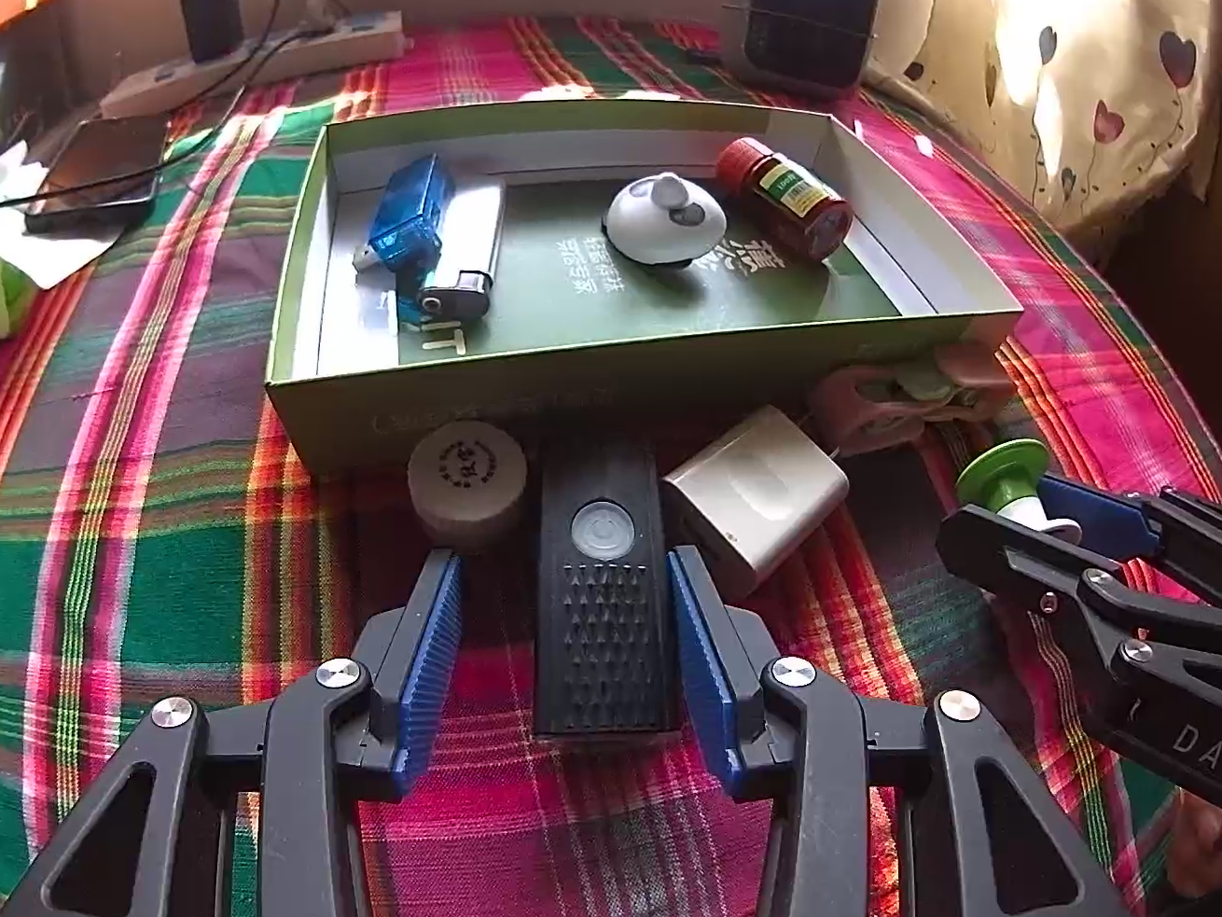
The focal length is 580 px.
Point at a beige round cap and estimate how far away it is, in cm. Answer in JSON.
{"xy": [465, 474], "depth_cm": 12.5}
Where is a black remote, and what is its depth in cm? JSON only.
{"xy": [604, 601], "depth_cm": 10.6}
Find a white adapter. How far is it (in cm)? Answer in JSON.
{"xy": [757, 494], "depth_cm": 12.4}
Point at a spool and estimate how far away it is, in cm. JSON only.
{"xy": [1006, 470], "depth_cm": 12.7}
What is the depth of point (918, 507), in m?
0.147
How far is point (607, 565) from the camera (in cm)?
11.1
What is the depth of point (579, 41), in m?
0.406
